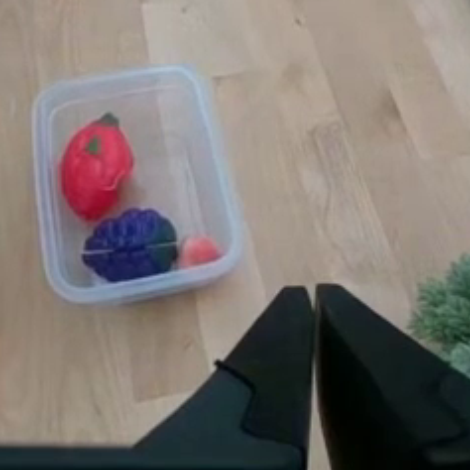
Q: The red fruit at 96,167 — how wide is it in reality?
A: 4 cm or so.
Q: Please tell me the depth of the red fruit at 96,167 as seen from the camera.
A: Depth: 43 cm.
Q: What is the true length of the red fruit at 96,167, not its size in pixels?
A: 7 cm, roughly.
